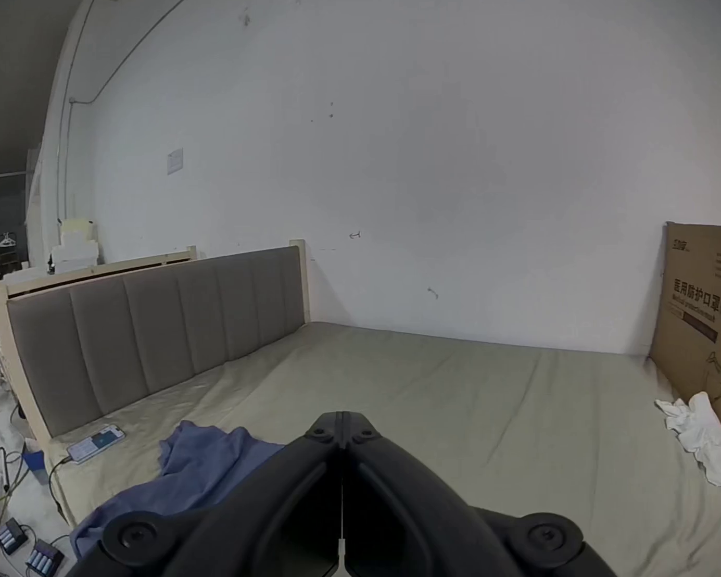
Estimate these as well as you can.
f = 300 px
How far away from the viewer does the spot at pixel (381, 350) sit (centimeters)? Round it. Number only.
102
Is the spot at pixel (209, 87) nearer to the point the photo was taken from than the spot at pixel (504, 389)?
No
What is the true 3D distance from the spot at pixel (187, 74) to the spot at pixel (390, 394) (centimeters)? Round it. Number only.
239
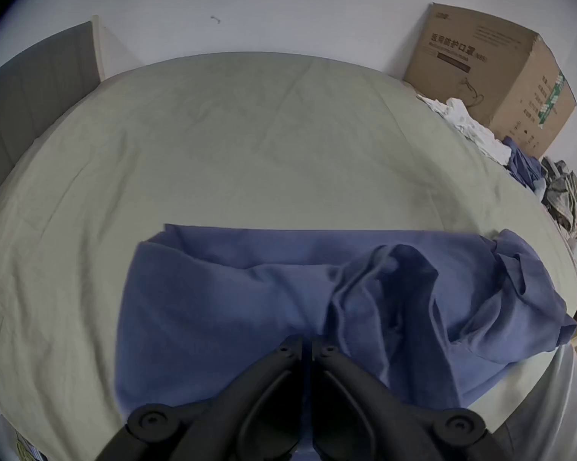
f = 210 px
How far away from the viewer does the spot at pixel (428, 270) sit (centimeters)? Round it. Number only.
12
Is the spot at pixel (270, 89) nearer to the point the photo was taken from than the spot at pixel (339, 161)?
No
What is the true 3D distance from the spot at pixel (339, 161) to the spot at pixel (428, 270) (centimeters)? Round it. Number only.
17
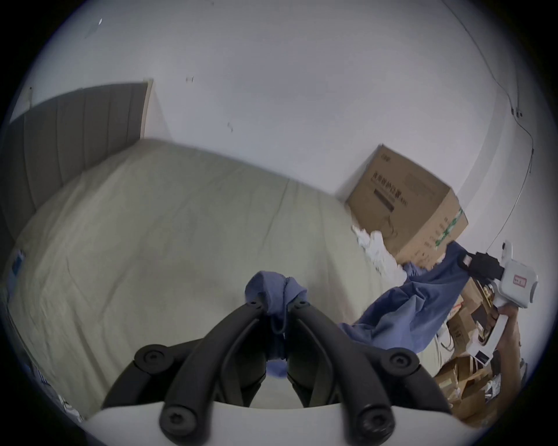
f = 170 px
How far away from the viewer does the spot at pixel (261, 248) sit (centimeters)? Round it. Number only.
47
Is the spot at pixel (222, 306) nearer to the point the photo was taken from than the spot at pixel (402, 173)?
Yes
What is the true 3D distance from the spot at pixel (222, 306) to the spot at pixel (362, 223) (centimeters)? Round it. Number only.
94
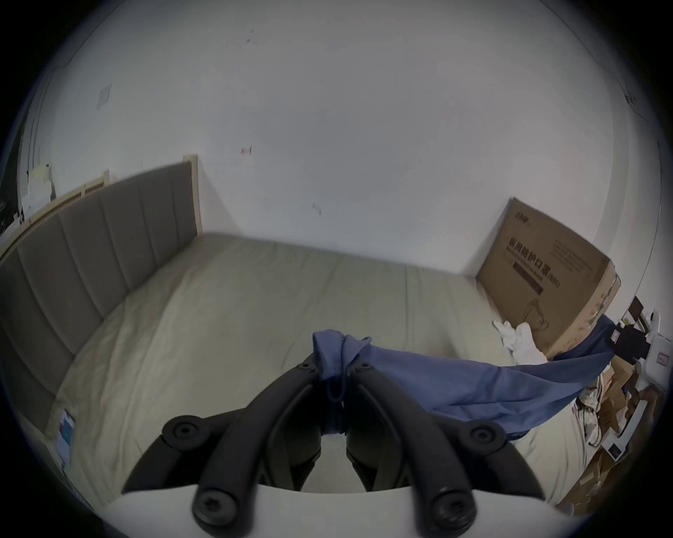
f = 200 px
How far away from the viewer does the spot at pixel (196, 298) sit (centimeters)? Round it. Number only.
49
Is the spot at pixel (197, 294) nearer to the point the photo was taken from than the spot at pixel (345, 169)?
Yes
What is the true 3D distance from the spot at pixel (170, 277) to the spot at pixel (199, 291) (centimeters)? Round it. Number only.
17
